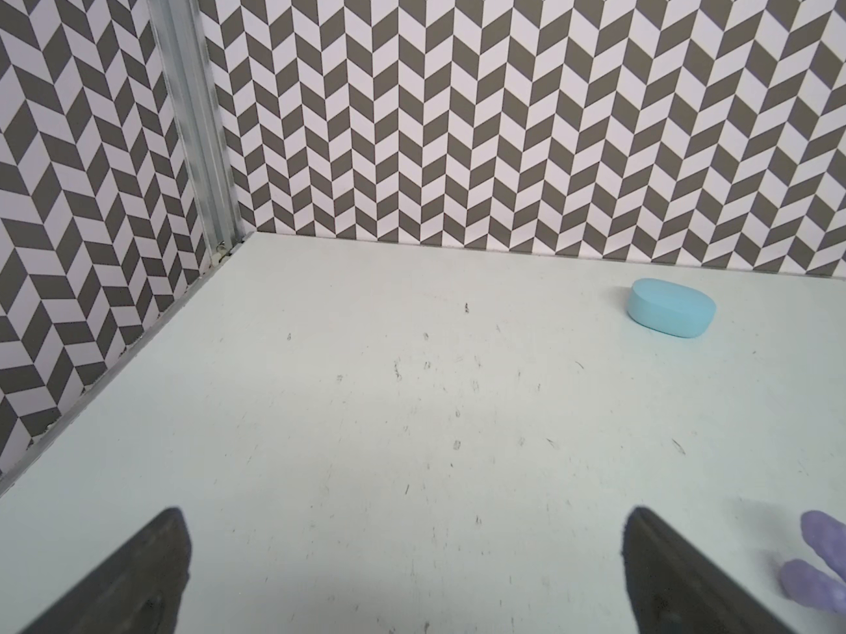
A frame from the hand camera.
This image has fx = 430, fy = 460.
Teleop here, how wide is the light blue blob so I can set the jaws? 4 cm or so.
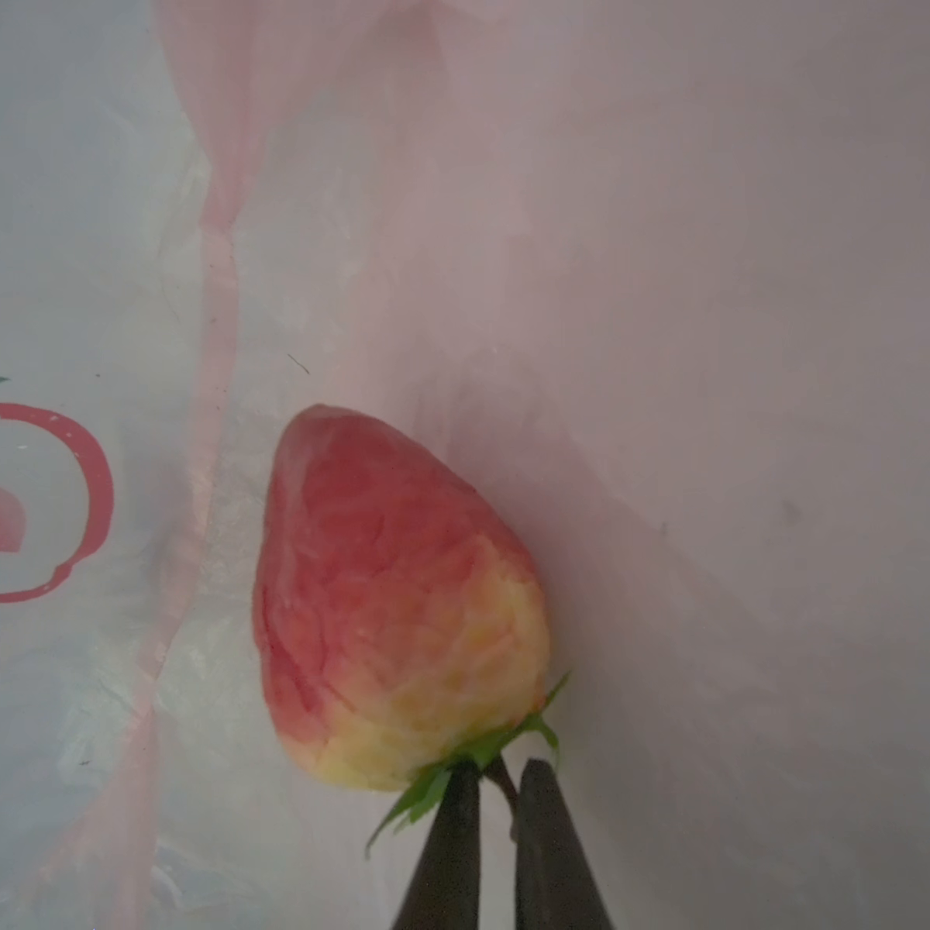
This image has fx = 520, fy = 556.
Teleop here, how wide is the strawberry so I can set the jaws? 5 cm or so.
